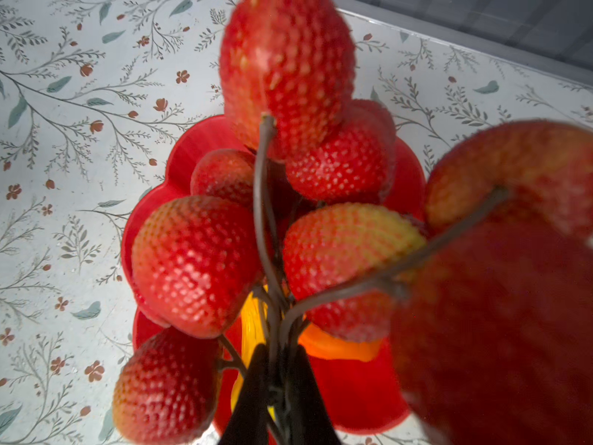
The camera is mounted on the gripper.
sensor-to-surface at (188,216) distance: 7 centimeters
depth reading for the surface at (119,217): 24 centimeters
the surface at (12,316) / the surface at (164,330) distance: 26 centimeters
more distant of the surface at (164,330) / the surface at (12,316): the surface at (12,316)
